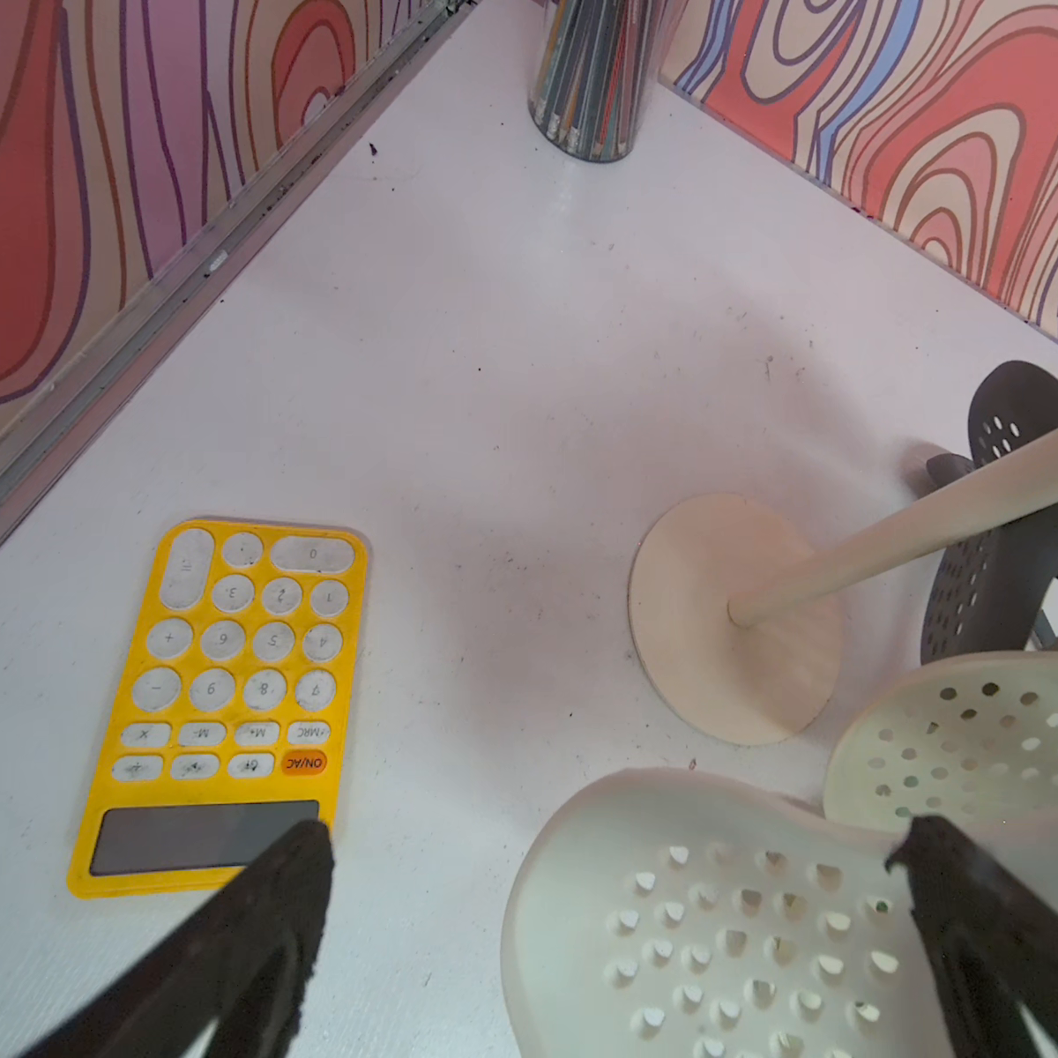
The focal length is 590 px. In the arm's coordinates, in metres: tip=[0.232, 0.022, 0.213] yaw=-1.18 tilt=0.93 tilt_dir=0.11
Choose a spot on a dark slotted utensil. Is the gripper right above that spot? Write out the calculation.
Dark slotted utensil: at (997, 570)
Spot straight below the gripper: (466, 816)
Error right in the picture ≈ 0.148 m
Error up in the picture ≈ 0.072 m
Picture right, in the arm's axes = (cos(yaw), sin(yaw)) = (cos(-1.18), sin(-1.18)) = (0.381, -0.925)
Picture up, in the arm's axes = (-sin(yaw), cos(yaw)) = (0.925, 0.381)
Move = error right × picture right + error up × picture up = 0.148 × (0.381, -0.925) + 0.072 × (0.925, 0.381) = (0.123, -0.109) m
New position = tip + move = (0.232, 0.022) + (0.123, -0.109) = (0.355, -0.087) m
Length of the move = √(0.123² + (-0.109)²) = 0.164 m
Lined up (within 0.02 m)? 0.164 ≥ 0.02, so no
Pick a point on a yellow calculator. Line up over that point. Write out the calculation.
Yellow calculator: at (227, 729)
Spot straight below the gripper: (466, 816)
Error right in the picture ≈ -0.100 m
Error up in the picture ≈ 0.031 m
Picture right, in the arm's axes = (cos(yaw), sin(yaw)) = (cos(-1.18), sin(-1.18)) = (0.381, -0.925)
Picture up, in the arm's axes = (-sin(yaw), cos(yaw)) = (0.925, 0.381)
Move = error right × picture right + error up × picture up = -0.100 × (0.381, -0.925) + 0.031 × (0.925, 0.381) = (-0.009, 0.104) m
New position = tip + move = (0.232, 0.022) + (-0.009, 0.104) = (0.223, 0.126) m
Length of the move = √((-0.009)² + 0.104²) = 0.104 m
Lined up to begin with (within 0.02 m)? 0.104 ≥ 0.02, so no
